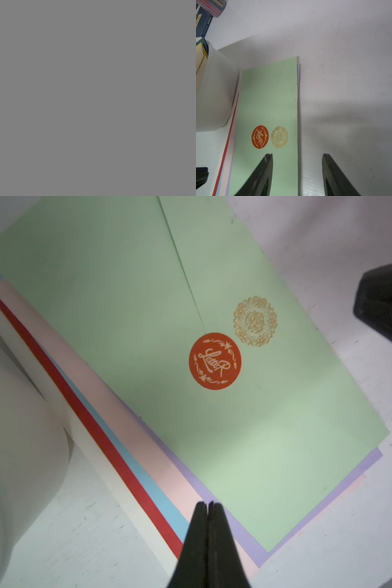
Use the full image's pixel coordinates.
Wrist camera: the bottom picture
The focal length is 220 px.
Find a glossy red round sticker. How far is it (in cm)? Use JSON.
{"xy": [215, 361], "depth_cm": 13.4}
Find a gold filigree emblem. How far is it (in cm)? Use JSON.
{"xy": [255, 321], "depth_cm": 13.2}
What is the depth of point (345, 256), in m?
0.130
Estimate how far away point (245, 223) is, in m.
0.124
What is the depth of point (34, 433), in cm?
9.9
